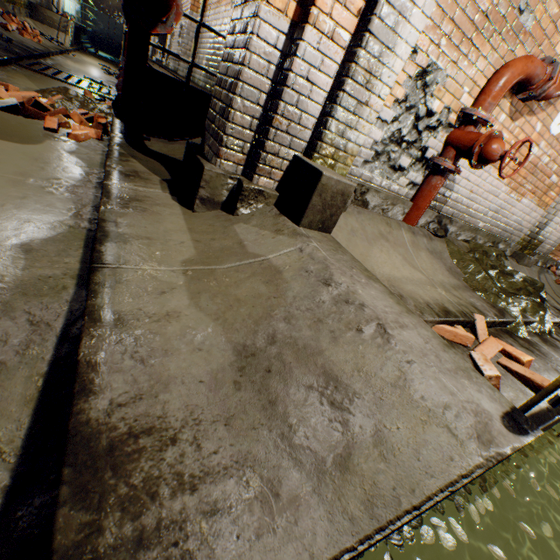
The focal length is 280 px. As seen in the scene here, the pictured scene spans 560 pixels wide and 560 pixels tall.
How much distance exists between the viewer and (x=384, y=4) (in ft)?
6.19

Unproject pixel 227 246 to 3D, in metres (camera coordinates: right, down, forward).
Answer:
(-0.38, -0.24, 2.02)

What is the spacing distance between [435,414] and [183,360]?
103 cm

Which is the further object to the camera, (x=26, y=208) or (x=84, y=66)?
(x=84, y=66)

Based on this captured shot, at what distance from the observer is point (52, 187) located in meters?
2.20

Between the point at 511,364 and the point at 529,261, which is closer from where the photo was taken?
the point at 511,364

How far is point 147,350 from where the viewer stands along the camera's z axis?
1.17 m

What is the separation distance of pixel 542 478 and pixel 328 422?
39.0 ft

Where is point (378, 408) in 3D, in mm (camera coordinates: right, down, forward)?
(396, 516, 1127)

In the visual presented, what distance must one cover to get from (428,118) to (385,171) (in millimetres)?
608

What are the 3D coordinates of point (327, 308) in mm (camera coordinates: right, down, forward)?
(261, 156, 1535)

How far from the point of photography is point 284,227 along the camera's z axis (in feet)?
7.13

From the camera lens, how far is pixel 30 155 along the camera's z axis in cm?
251

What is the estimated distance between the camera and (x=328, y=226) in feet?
7.68

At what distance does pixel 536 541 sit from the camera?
684 centimetres

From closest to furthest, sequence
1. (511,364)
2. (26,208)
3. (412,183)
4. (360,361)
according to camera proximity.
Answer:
(360,361) → (26,208) → (511,364) → (412,183)

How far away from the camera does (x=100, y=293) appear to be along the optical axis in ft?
4.39

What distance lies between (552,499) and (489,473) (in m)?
8.77

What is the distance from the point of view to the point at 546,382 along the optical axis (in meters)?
2.01

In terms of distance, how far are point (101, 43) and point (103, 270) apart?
3078 centimetres

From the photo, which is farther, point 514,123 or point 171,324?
point 514,123

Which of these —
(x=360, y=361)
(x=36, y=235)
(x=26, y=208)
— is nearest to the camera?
(x=360, y=361)

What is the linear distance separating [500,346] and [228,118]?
2851 millimetres
